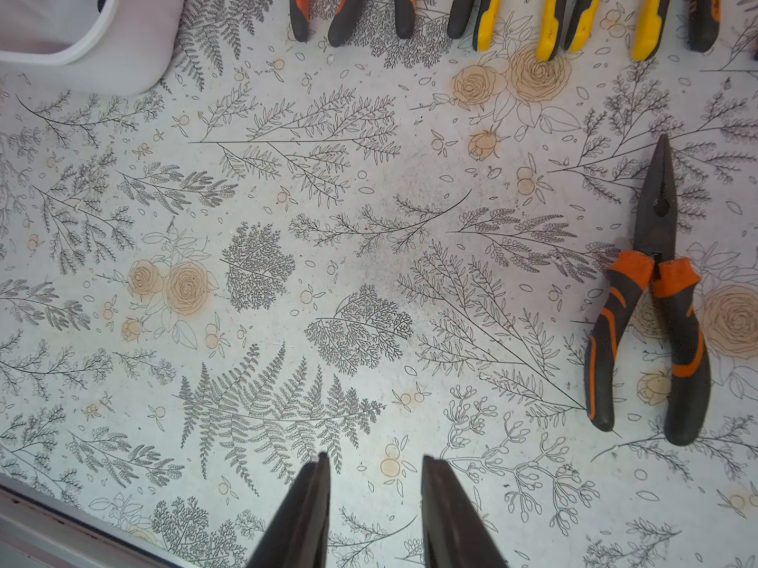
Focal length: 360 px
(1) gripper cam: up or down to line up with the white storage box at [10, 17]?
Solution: Up.
